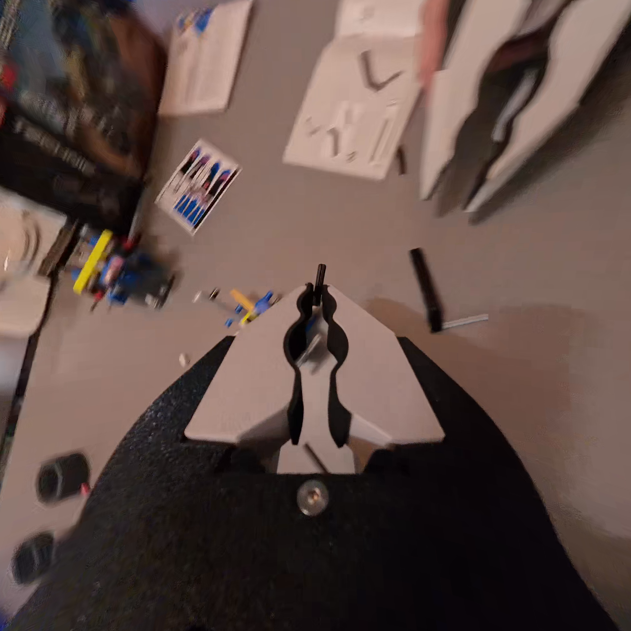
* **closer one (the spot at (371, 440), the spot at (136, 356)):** The spot at (371, 440).
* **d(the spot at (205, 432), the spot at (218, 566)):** 0.028 m.
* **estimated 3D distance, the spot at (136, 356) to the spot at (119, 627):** 0.296 m.
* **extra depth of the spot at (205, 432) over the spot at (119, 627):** 0.029 m.
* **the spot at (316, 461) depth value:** 0.205 m.
